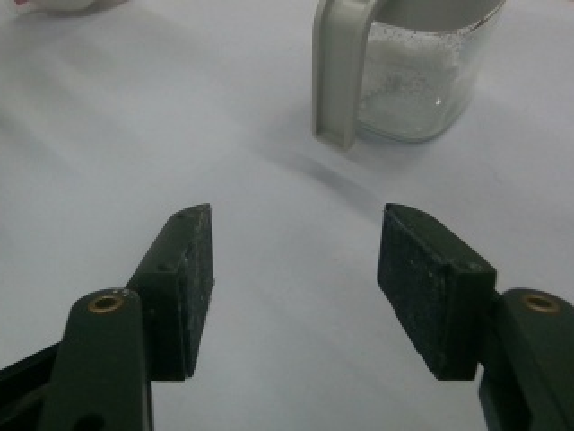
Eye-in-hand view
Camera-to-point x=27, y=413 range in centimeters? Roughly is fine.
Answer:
6 cm
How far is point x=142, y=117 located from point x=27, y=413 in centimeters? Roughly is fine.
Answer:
23 cm
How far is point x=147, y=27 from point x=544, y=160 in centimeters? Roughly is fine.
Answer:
30 cm
